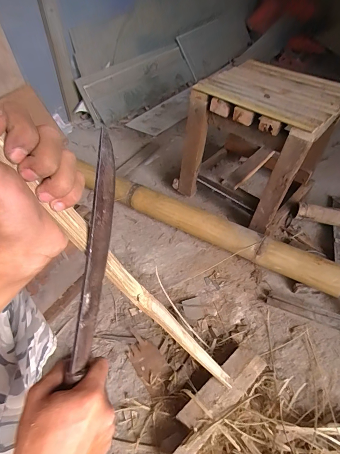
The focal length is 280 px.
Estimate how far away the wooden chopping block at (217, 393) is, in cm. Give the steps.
Edges: (258, 354), (188, 428)
Physical span: about 24.6 cm
Span in the image = sqrt((258 - 188)^2 + (428 - 354)^2) = 102 px
Distance = focal length * physical span / span in the image = 280 * 24.6 / 102 = 67.5 cm
